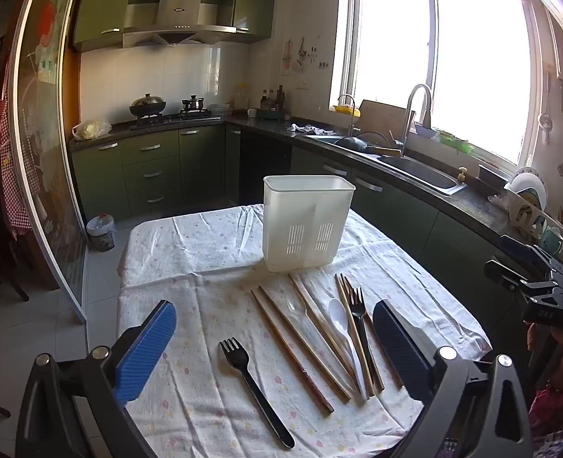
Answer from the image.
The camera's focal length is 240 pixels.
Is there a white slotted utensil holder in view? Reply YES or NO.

YES.

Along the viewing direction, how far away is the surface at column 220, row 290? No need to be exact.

Approx. 37 cm.

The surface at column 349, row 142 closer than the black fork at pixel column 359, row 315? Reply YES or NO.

NO.

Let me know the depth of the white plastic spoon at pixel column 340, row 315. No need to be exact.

Approx. 34 cm.

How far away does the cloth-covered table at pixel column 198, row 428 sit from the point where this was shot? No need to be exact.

Approx. 18 cm.

